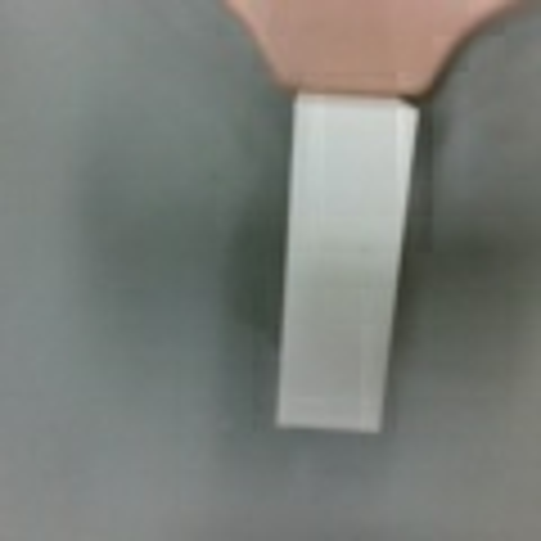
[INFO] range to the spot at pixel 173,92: 14.9 centimeters
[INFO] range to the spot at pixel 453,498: 18.0 centimeters
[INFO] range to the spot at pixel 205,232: 15.8 centimeters
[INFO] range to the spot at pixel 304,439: 17.6 centimeters
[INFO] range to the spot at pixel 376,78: 12.9 centimeters
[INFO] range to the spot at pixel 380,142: 11.1 centimeters
